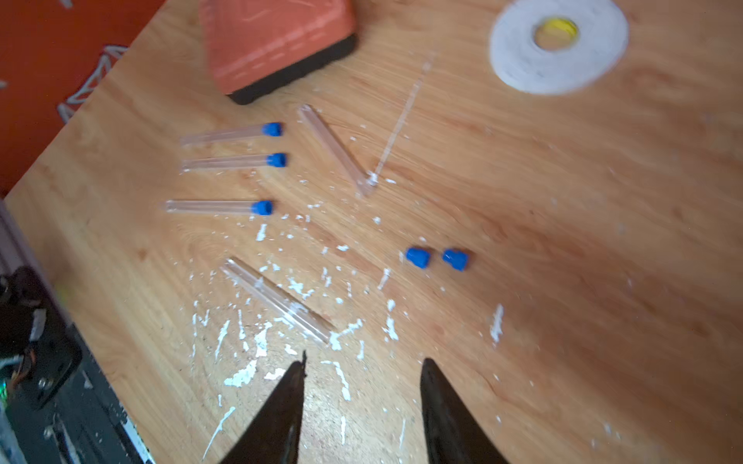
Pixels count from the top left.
Along where the gripper points, the separation between its tips and the blue stopper at (416, 255) is 14.2 cm.
From the hand's current position, the test tube at (243, 161) is to the left.
Along where the gripper points, the separation between its tips and the orange ribbed plastic tool case at (269, 41) is 30.5 cm.
The approach depth from the fingertips to the test tube at (243, 161) is about 27.4 cm.
Getting the TCP in line with the orange ribbed plastic tool case at (269, 41) takes 11.5 cm left and 13.4 cm up.
